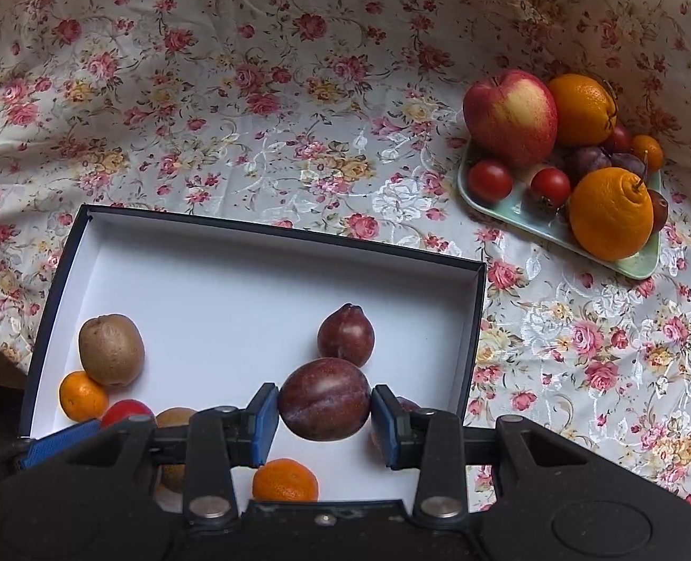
Operator: Tell me the distance from the camera to point (611, 44). Answer in cm. Answer in JSON.
Robot: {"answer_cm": 23.1}
Operator: Which sits in front relative to the camera, point (513, 0) or the floral tablecloth at (265, 108)? Answer in JSON.
Robot: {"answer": "point (513, 0)"}
Operator: please estimate depth for the box at (474, 320)
Answer in cm. Answer in JSON.
Robot: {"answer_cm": 22.4}
Operator: how far between the floral tablecloth at (265, 108) and the box at (474, 320)
Answer in cm. Answer in JSON.
Robot: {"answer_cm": 26.3}
Operator: Please verify whether the lens is less than 20 centimeters from point (557, 161). Answer in JSON.
Robot: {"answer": false}
Operator: In this image, which is closer: point (357, 508) or point (90, 174)? Answer in JSON.
Robot: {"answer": "point (357, 508)"}
